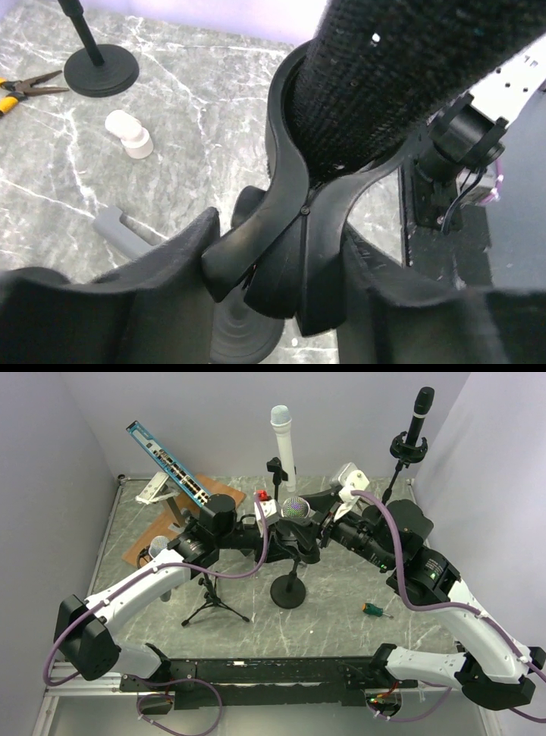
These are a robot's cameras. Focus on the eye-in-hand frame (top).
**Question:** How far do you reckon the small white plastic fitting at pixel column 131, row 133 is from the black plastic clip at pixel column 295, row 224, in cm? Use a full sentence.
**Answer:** The small white plastic fitting at pixel column 131, row 133 and the black plastic clip at pixel column 295, row 224 are 40.8cm apart.

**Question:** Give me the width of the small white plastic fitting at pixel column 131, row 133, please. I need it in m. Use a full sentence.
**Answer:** The physical width of the small white plastic fitting at pixel column 131, row 133 comes out to 0.035m.

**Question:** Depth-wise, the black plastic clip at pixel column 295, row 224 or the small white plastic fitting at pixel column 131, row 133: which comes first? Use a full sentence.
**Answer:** Depth-wise, of the black plastic clip at pixel column 295, row 224 and the small white plastic fitting at pixel column 131, row 133, the nearer is the black plastic clip.

